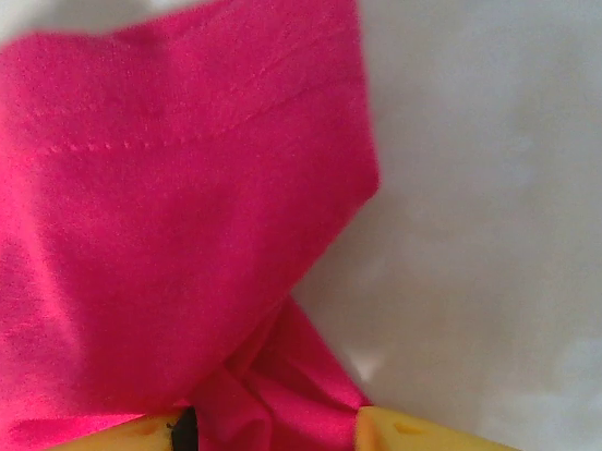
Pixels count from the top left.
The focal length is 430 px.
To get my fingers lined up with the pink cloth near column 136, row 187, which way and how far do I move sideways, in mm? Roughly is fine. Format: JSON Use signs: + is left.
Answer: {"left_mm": 26}
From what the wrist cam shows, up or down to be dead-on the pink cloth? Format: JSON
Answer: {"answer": "up"}
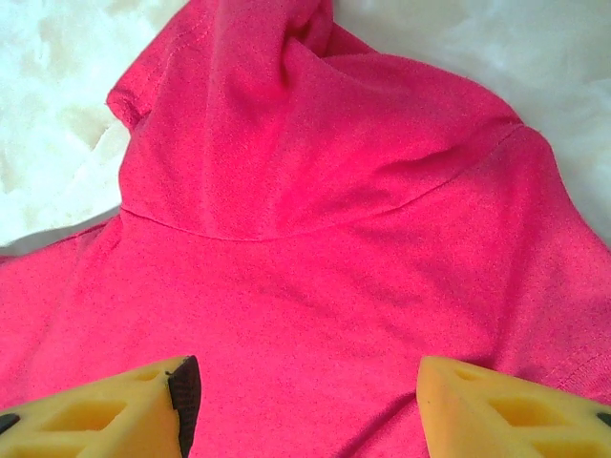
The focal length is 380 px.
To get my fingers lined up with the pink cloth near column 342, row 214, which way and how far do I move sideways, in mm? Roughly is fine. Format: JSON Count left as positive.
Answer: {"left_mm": -17}
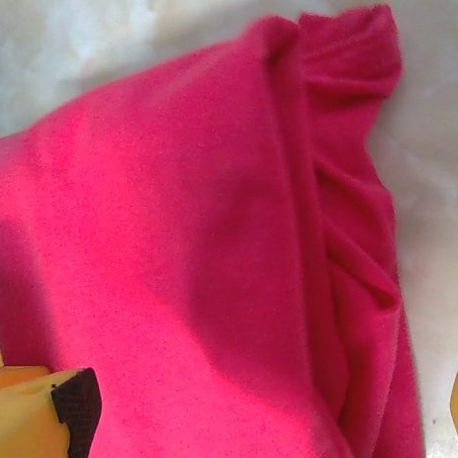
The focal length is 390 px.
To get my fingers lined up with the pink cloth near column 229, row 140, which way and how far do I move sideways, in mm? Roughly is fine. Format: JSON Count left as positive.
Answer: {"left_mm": 14}
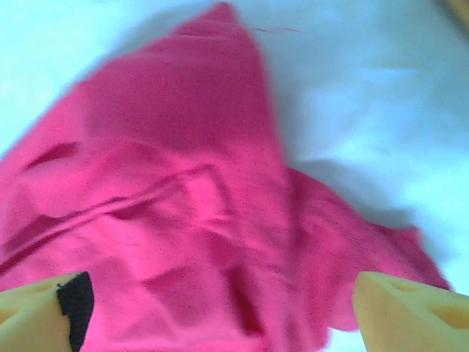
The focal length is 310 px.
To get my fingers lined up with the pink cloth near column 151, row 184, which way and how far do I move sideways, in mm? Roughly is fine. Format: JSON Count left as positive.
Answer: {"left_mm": 34}
